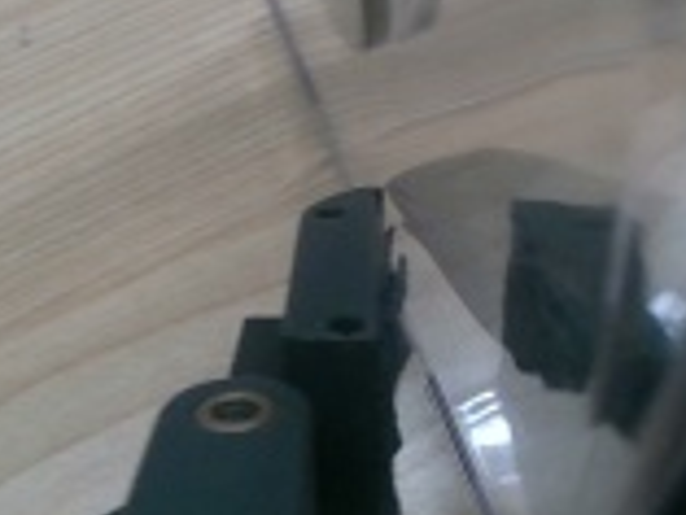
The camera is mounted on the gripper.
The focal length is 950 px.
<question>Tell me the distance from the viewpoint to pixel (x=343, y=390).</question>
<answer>Close to 8.5 cm.</answer>
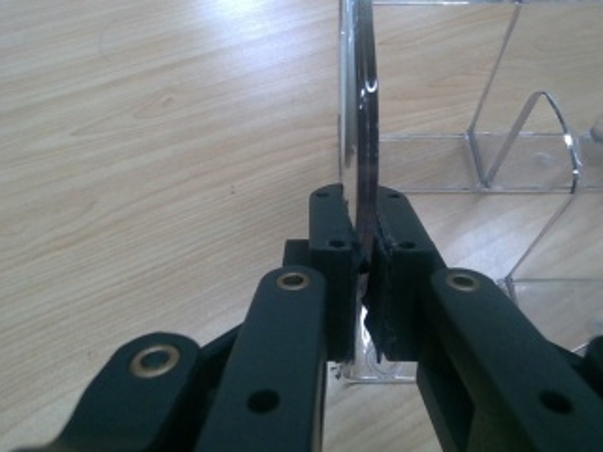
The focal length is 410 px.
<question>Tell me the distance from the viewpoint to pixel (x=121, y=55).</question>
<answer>Close to 30.6 cm.</answer>
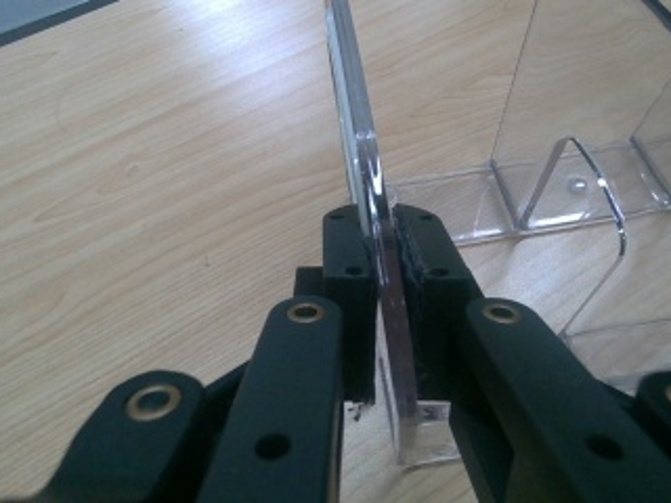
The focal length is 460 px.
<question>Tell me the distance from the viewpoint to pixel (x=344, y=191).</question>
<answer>Close to 25.5 cm.</answer>
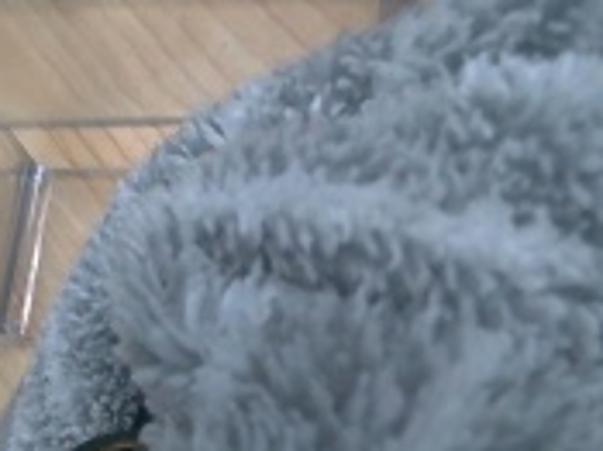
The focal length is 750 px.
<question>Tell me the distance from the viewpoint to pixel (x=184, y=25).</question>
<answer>Close to 19.8 cm.</answer>
